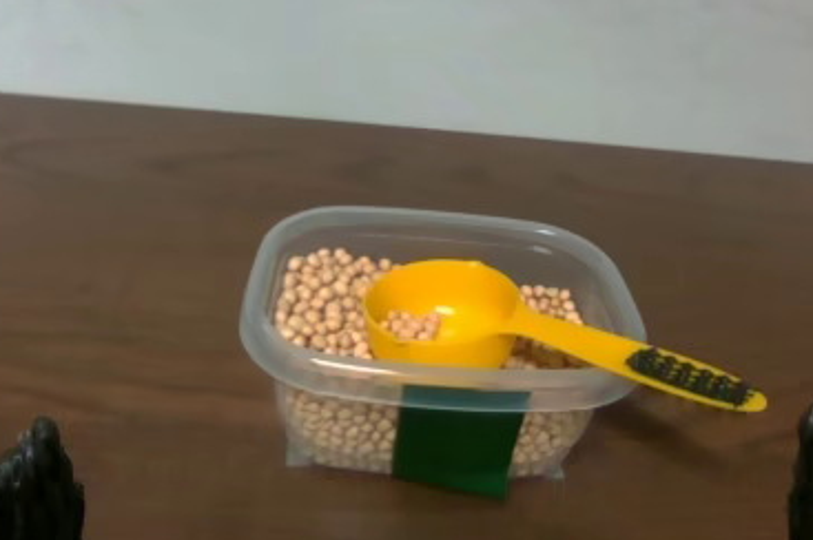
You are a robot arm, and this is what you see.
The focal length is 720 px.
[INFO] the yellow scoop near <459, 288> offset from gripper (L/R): right: 1.6cm
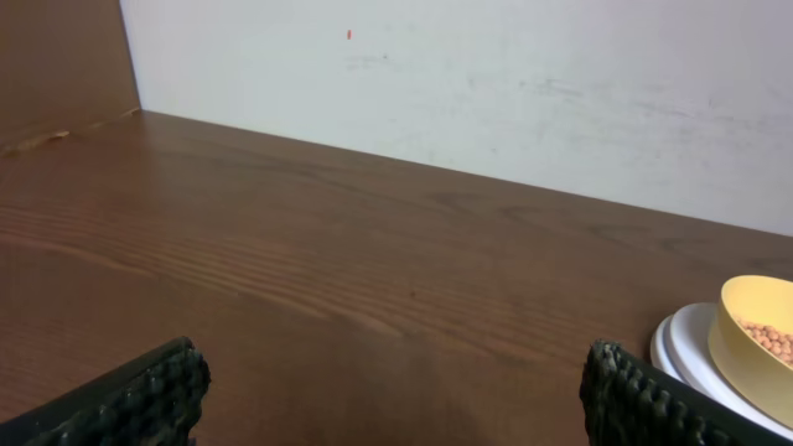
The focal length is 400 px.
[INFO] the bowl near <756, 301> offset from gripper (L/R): right: 27.6cm
